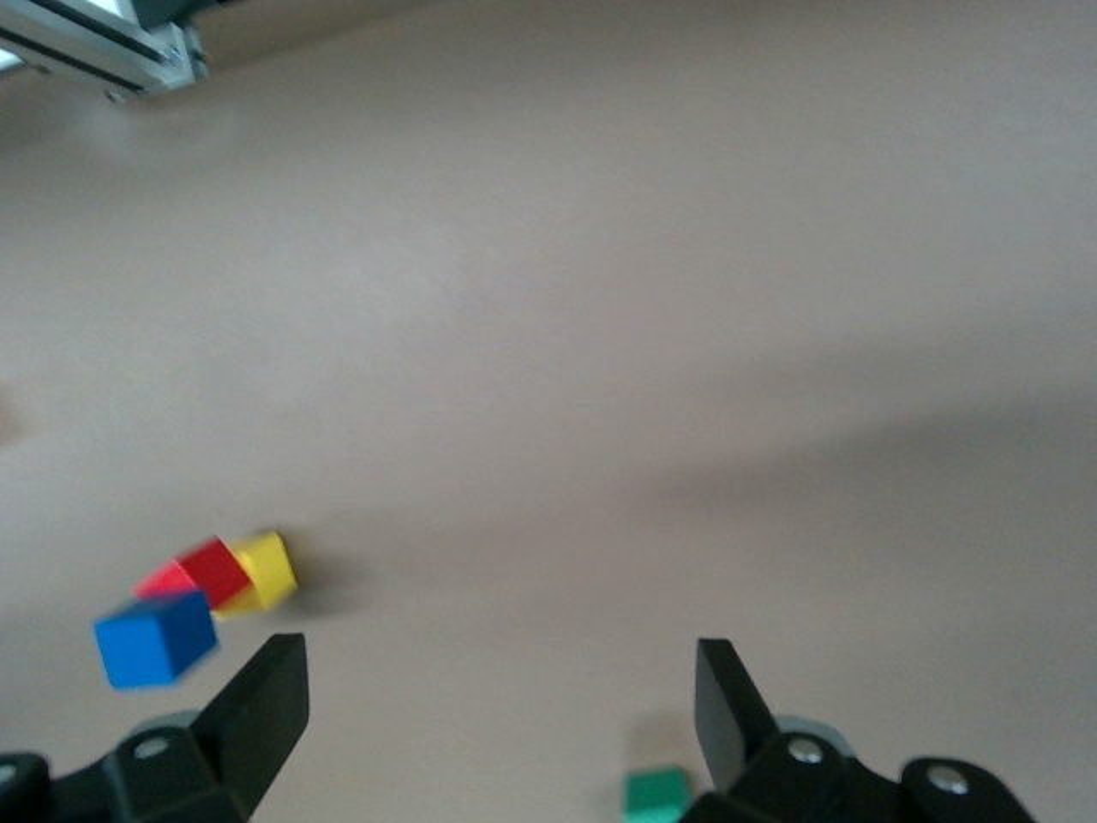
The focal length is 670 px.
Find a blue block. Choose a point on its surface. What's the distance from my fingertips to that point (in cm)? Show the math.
Where the fingertips would meet: pixel (509, 655), depth ≈ 16.4 cm
Blue block: pixel (155, 638), depth ≈ 44.2 cm
Forward = object depth - fingertip depth = 44.2 - 16.4 = 27.8 cm
Right of the fingertips ≈ -25.7 cm
Down from the fingertips ≈ 9.1 cm
Straight-line distance = sqrt(forward^2 + right^2 + down^2) = sqrt(27.8^2 + (-25.7)^2 + 9.1^2) = 38.9 cm
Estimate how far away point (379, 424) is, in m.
0.541
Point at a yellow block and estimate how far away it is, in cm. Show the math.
Location: (264, 558)
Opposite edges: (241, 541), (259, 611)
Size in pixels = sqrt((259 - 241)^2 + (611 - 541)^2) = 72 px
True size ≈ 6.1 cm
Distance = focal length * true size / size in pixels = 670 * 6.1 / 72 = 56.8 cm
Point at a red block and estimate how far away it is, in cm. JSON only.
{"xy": [208, 566], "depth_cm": 49.9}
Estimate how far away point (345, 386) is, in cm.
53.9
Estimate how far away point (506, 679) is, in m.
0.568
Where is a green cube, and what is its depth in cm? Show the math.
Location: (657, 796)
Opposite edges: (624, 794), (689, 794)
Size in pixels = 689 - 624 = 65 px
True size ≈ 5.4 cm
Distance = focal length * true size / size in pixels = 670 * 5.4 / 65 = 55.7 cm
